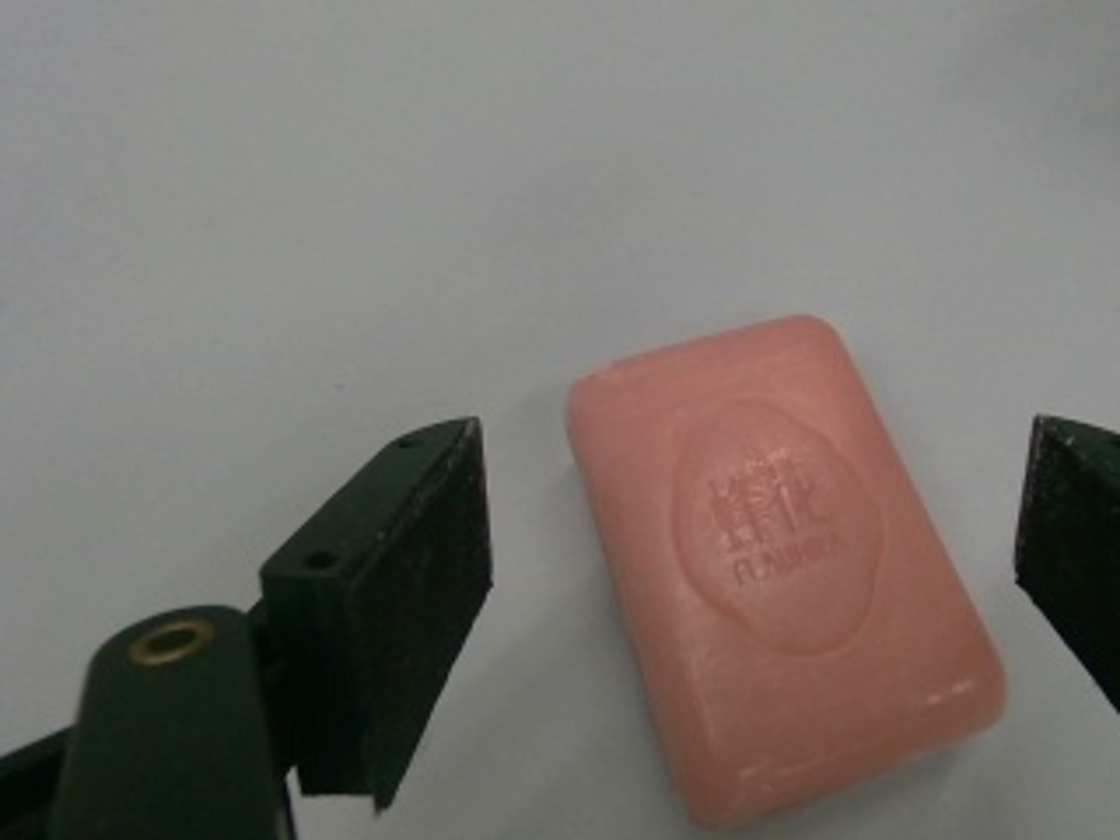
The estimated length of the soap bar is 0.074 metres.
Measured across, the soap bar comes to 0.050 metres.
